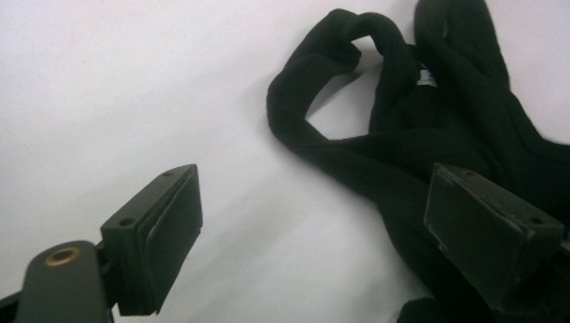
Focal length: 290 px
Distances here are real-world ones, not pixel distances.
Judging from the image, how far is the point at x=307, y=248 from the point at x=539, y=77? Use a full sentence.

The point at x=307, y=248 and the point at x=539, y=77 are 26.8 cm apart.

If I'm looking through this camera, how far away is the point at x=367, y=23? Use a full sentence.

From where the picture was taken, the point at x=367, y=23 is about 19.4 cm away.

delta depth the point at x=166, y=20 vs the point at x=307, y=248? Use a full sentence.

Depth-wise, the point at x=166, y=20 exceeds the point at x=307, y=248 by 5.7 cm.

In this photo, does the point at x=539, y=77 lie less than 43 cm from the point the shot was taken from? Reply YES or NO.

YES

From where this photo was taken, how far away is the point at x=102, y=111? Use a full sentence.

The point at x=102, y=111 appears at a camera distance of 16.3 cm.

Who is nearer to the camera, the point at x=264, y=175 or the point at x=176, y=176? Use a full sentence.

Depth-wise, of the point at x=264, y=175 and the point at x=176, y=176, the nearer is the point at x=176, y=176.

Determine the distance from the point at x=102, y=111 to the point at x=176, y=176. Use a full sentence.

The Euclidean distance from the point at x=102, y=111 to the point at x=176, y=176 measures 10.6 cm.

